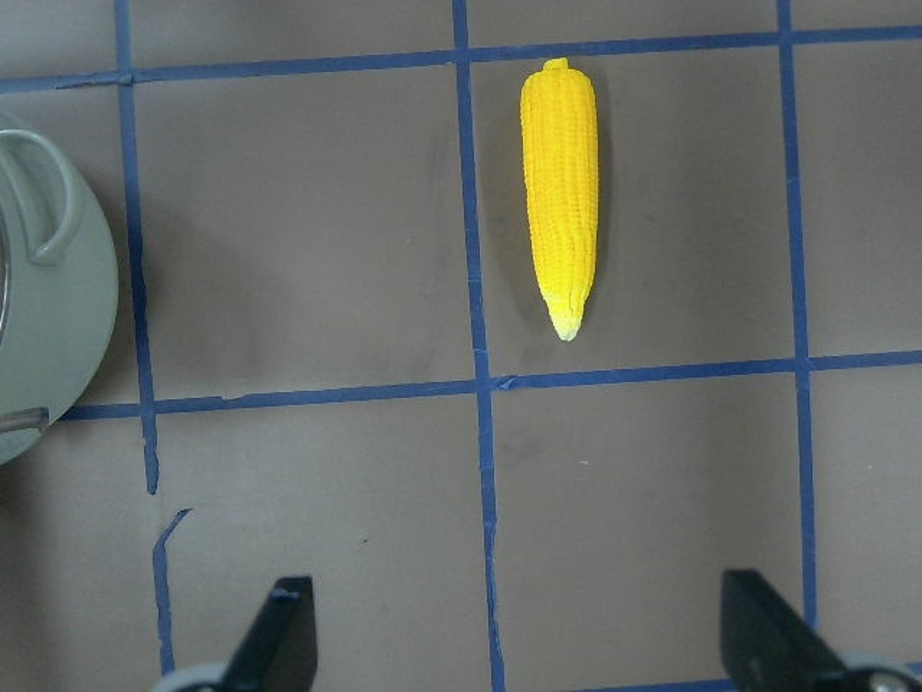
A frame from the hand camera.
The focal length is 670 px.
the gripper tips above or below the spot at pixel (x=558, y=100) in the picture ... Below.
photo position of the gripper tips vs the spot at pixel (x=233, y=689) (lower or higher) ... Higher.
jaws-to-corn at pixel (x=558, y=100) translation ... Right 47 mm; up 191 mm; forward 301 mm.
